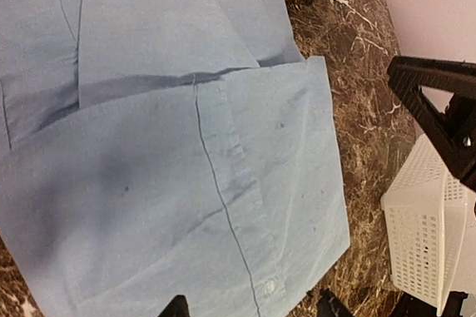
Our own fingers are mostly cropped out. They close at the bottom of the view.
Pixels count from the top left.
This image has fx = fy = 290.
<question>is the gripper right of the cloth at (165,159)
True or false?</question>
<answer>True.</answer>
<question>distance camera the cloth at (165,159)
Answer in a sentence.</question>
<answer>From where the picture was taken, the cloth at (165,159) is about 16.5 centimeters away.</answer>
